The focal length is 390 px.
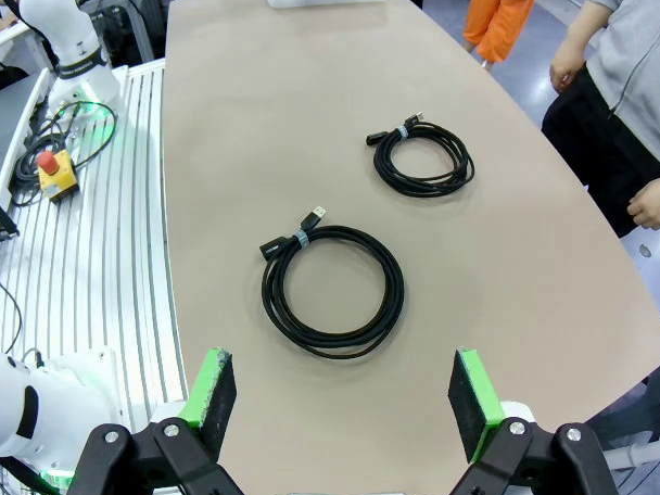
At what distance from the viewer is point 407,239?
462mm

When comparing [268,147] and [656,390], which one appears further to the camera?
[656,390]

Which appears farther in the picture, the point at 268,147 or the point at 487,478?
the point at 268,147

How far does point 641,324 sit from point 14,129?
1.308 meters

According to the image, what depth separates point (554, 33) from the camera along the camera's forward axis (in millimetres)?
2775

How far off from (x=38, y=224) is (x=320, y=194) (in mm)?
611

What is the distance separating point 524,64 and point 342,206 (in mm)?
2654

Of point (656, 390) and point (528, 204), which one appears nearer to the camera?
point (528, 204)

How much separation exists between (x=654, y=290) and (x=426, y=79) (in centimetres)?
164.5

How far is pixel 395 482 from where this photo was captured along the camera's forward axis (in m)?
0.318

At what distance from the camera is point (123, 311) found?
1.840ft

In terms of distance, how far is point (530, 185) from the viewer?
516 mm

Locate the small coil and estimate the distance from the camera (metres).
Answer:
(420, 159), 0.534 metres

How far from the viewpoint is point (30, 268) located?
1.966 feet

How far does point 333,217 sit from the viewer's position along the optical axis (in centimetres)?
47.8

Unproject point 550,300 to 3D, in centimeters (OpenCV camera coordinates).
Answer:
(26.6, 6.2, 41.9)

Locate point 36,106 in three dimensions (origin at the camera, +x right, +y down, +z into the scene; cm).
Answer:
(-81.7, -39.8, 82.7)

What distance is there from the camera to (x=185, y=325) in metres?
0.401

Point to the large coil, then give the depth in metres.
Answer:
[331,292], 0.424 metres
